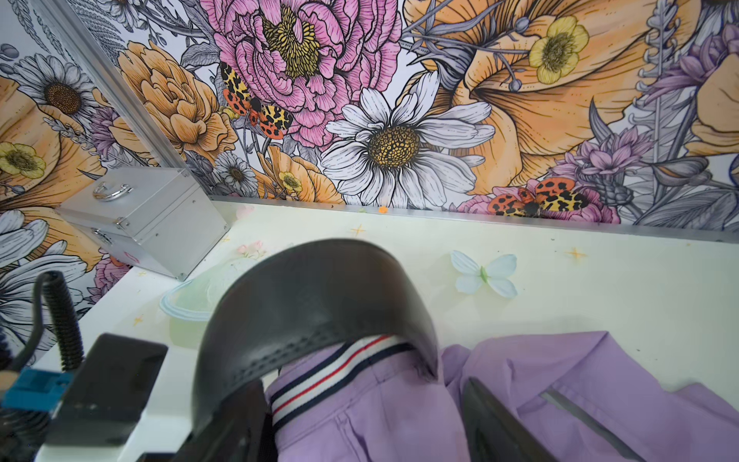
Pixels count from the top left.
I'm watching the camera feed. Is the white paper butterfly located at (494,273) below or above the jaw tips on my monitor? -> Above.
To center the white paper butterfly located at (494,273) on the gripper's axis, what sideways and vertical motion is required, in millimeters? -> Right: 212 millimeters, down: 146 millimeters.
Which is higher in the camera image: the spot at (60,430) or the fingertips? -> The fingertips.
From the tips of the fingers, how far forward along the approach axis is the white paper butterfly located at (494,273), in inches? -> ~11.7 inches.
